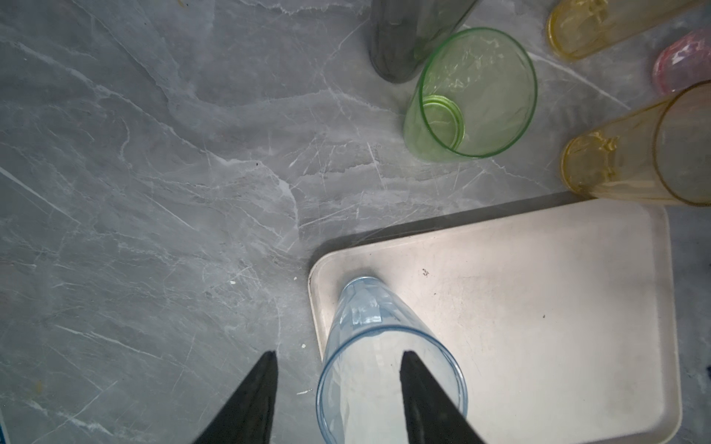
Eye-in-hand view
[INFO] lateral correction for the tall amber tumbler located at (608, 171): right
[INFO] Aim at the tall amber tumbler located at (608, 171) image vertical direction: up
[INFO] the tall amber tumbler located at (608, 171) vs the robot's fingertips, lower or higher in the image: higher
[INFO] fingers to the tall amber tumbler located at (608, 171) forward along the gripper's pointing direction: 0.147 m
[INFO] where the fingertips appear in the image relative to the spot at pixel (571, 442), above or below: above
